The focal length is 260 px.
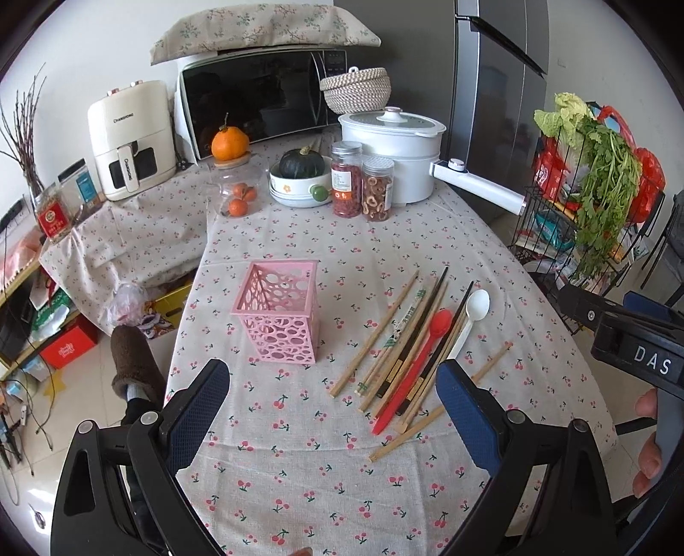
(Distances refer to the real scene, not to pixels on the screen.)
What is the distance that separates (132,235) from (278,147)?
474mm

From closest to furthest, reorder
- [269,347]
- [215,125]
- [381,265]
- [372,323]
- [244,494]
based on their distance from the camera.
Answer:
[244,494] → [269,347] → [372,323] → [381,265] → [215,125]

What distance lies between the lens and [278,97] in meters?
0.536

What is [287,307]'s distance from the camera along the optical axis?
332 millimetres

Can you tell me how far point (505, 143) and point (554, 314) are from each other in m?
0.752

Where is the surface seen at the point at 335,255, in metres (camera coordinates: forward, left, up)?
(0.444, -0.003, 0.057)

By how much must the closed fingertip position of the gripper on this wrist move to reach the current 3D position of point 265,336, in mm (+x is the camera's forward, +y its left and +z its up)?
(137, 73, -16)

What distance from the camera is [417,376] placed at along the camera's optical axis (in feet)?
0.931

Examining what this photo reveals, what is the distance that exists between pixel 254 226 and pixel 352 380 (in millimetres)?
370

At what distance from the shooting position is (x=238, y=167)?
483 millimetres

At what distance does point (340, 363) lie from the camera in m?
0.305

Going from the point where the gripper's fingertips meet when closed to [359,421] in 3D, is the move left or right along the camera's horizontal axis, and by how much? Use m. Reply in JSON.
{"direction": "right", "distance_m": 0.027}

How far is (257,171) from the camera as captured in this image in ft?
1.738

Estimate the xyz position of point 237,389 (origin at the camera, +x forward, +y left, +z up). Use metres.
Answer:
(0.281, 0.114, -0.120)

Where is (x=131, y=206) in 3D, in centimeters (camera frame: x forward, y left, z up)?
(49.7, 51.8, 20.9)

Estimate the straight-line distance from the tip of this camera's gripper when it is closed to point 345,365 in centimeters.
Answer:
18.1

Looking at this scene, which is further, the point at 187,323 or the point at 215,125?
the point at 215,125

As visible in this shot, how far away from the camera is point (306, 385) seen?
285 millimetres

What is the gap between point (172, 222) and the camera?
23.25 inches

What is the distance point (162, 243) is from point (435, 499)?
77.5cm

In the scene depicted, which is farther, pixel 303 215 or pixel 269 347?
pixel 303 215

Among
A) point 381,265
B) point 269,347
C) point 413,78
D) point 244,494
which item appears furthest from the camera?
point 413,78

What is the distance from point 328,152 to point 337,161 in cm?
37.2

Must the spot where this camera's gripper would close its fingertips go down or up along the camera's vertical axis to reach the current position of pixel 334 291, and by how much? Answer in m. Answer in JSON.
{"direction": "up", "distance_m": 0.030}

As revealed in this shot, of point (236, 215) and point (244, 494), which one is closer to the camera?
point (244, 494)

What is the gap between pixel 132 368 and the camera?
46.1 centimetres

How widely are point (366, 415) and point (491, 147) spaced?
876 mm
